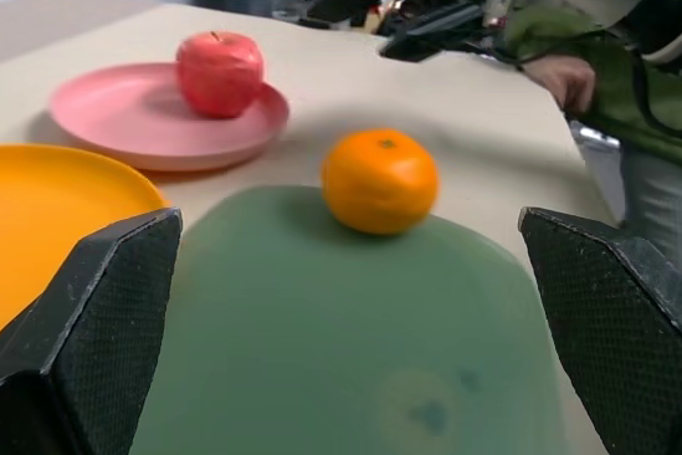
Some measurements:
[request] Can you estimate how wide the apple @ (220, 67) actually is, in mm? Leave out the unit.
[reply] 75
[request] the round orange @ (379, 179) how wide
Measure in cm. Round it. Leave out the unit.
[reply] 7
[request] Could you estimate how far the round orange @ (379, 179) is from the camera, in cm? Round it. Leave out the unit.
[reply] 30
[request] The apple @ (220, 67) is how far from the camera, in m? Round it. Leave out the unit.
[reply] 0.42
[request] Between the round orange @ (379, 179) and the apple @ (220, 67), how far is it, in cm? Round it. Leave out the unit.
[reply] 19
